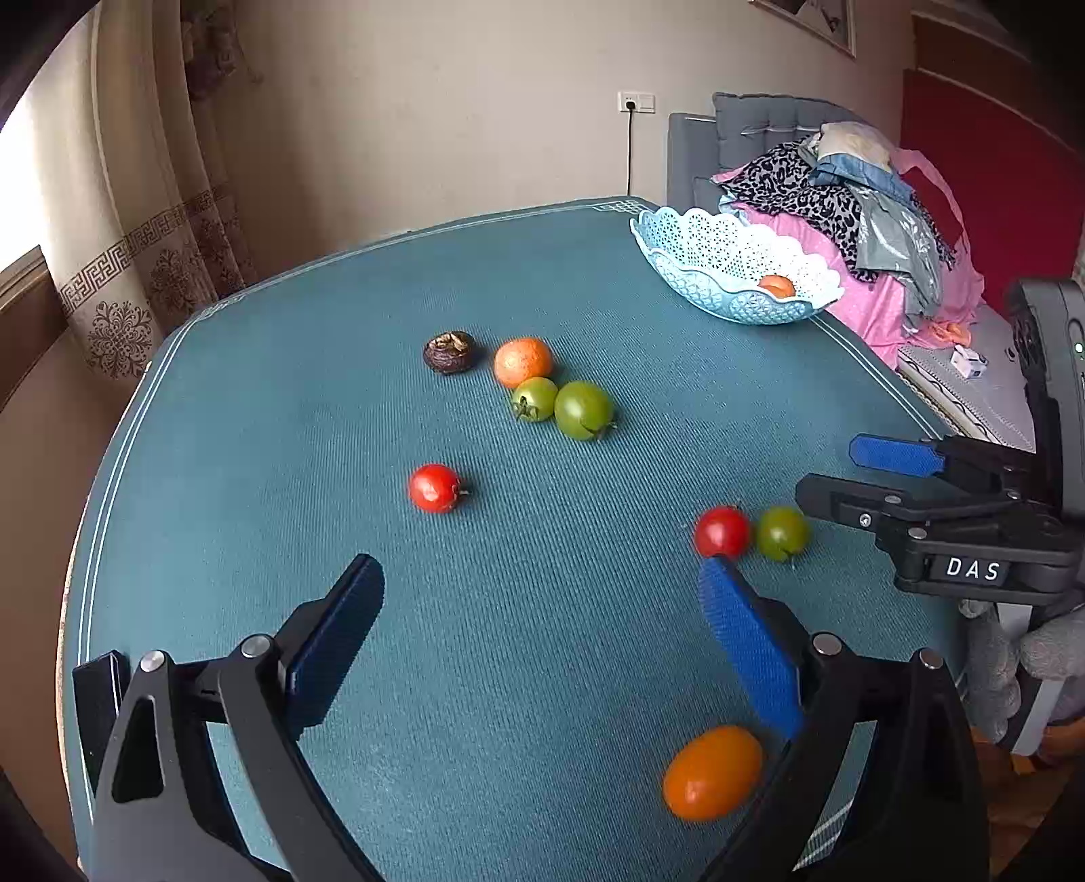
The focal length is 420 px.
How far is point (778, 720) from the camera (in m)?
0.058
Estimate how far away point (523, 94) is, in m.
1.092
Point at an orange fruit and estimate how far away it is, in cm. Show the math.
Pixel: (521, 359)
Edge pixels: (494, 371), (549, 350)
Span in pixels = √((549 - 494)² + (371 - 350)²) = 59 px
Physical span ≈ 3.8 cm
Depth = focal length × physical span / span in pixels = 420 × 3.8 / 59 = 27.1 cm
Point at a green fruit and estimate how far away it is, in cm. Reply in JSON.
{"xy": [781, 528], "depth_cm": 18.0}
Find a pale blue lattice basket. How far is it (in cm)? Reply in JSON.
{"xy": [713, 258], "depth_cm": 40.5}
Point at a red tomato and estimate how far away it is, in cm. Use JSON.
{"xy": [725, 531], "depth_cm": 18.3}
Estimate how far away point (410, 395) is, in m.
0.287
